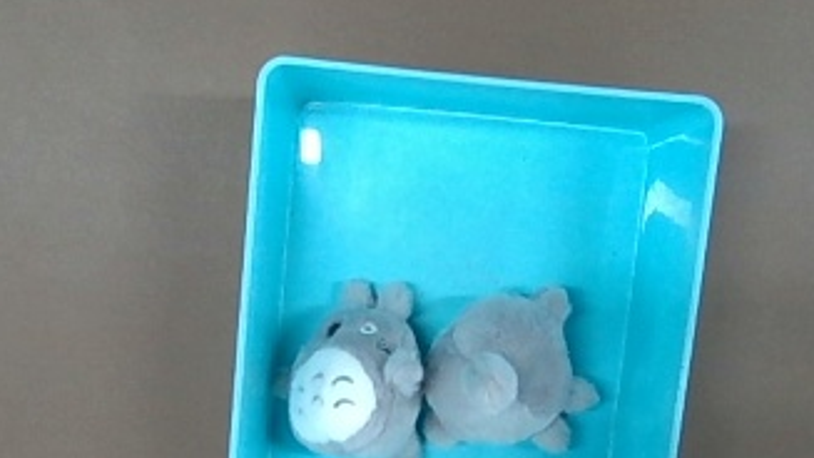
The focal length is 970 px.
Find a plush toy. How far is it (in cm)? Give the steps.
Location: (499, 384)
Edges: (512, 294), (512, 441)
Span in the image = 441 - 294 = 147 px
Actual span ≈ 8.5 cm
Depth = focal length · actual span / span in the image = 970 · 8.5 / 147 = 56.1 cm
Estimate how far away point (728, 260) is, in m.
0.61
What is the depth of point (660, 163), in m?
0.58
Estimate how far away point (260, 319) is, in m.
0.55
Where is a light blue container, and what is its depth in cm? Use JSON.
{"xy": [466, 190], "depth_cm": 60.3}
